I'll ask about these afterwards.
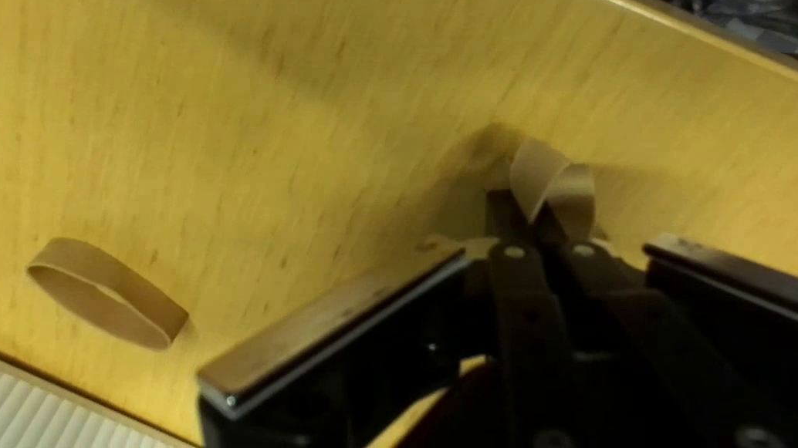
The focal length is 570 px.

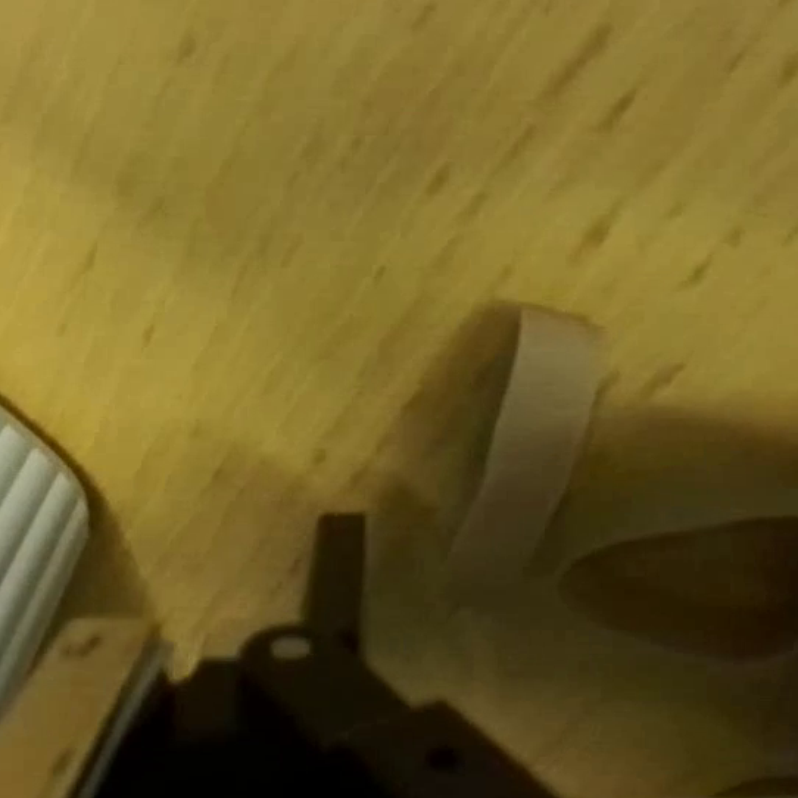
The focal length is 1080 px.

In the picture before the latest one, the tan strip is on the left.
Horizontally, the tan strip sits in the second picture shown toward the right.
